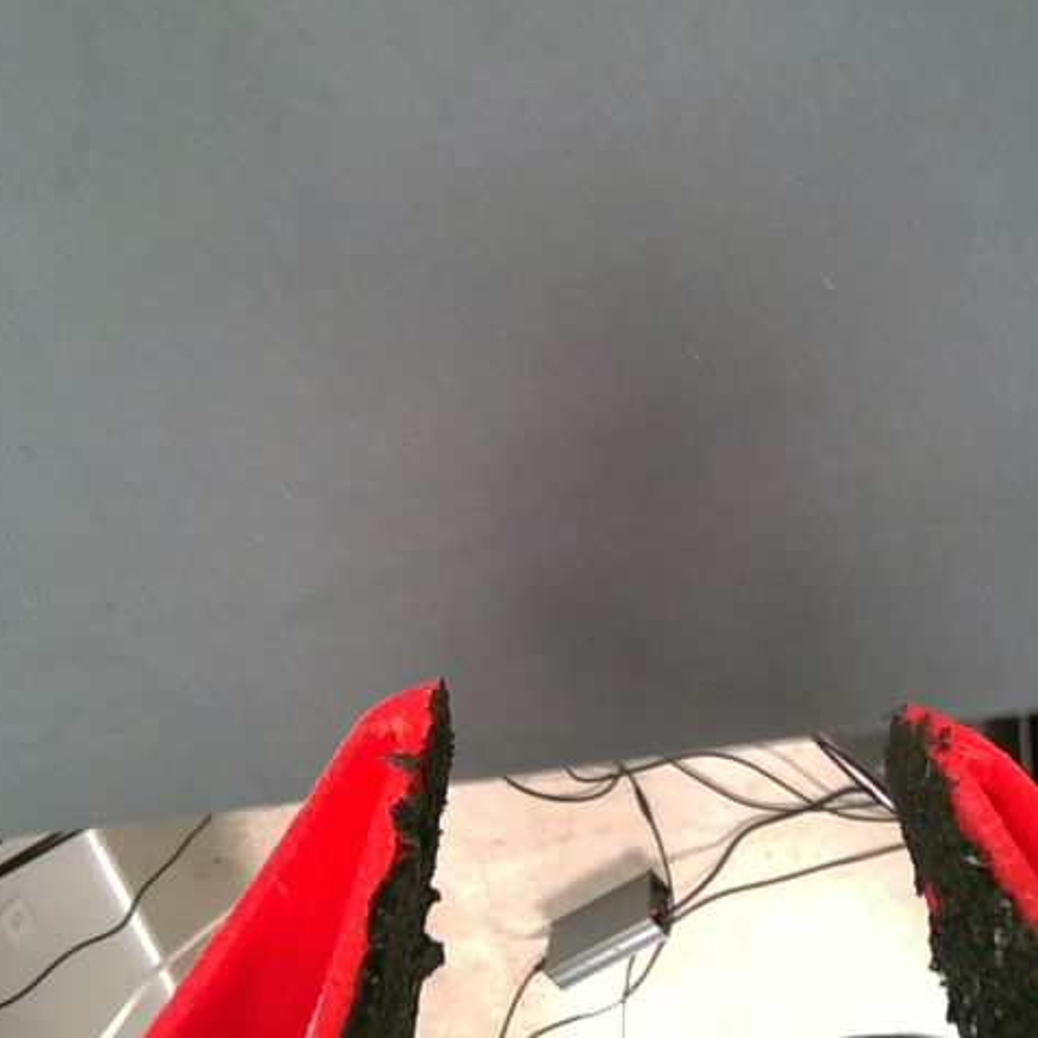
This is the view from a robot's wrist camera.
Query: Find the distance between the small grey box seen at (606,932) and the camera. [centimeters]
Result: ~140.1 cm.
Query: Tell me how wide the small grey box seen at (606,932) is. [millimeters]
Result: ~109 mm.
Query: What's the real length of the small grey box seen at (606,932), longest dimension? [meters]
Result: ~0.251 m.
